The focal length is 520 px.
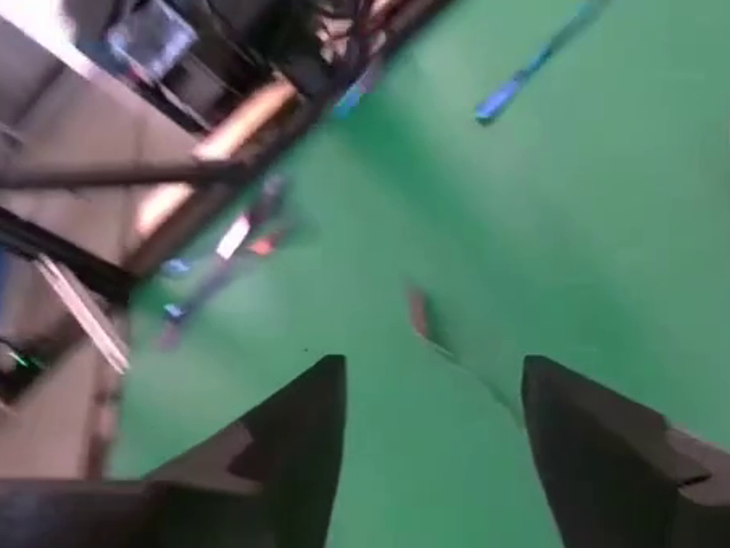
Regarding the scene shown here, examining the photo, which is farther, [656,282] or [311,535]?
[656,282]

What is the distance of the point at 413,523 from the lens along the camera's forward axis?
283 millimetres

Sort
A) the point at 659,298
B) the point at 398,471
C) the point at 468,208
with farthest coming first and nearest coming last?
the point at 468,208 → the point at 398,471 → the point at 659,298

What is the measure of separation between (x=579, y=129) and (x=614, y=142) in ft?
0.095

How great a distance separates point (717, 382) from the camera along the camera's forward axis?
221mm

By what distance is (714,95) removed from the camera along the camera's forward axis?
0.288 meters

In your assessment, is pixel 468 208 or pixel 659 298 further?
pixel 468 208

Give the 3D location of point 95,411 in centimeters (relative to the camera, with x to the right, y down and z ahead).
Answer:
(-129.0, 66.3, 253.5)

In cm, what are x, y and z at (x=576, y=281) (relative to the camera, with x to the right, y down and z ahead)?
(12.0, 0.4, 28.9)

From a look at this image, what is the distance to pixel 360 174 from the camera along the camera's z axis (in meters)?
0.473

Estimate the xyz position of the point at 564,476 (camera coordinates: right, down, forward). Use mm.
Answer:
(33, 34, 84)

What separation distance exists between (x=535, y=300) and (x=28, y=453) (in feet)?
10.722

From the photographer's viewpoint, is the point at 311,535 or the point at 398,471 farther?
the point at 398,471

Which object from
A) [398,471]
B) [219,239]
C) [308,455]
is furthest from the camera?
[219,239]

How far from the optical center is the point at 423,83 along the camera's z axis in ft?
1.572

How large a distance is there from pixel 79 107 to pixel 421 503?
546.3 centimetres

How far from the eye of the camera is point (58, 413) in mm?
2814

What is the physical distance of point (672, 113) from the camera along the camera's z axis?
30.0cm

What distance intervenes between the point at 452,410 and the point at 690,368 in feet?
0.415

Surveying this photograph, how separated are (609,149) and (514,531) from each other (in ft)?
0.748

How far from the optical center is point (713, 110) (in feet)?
0.933

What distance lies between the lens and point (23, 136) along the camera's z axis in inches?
181.07

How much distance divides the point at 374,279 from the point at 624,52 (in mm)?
233
